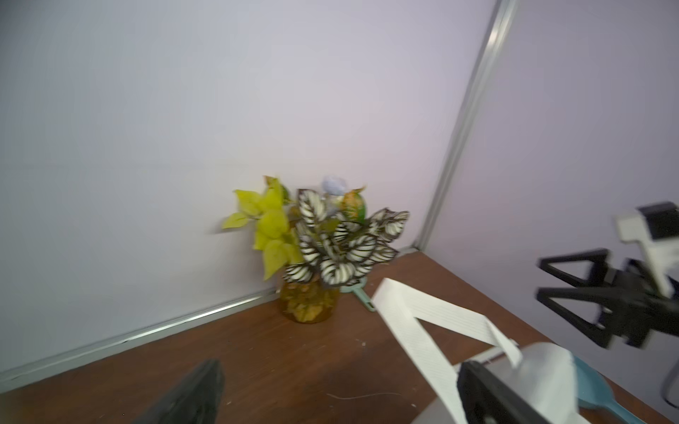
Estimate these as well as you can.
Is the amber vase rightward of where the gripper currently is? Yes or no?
No
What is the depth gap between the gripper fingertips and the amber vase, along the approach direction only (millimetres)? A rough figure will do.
317 millimetres
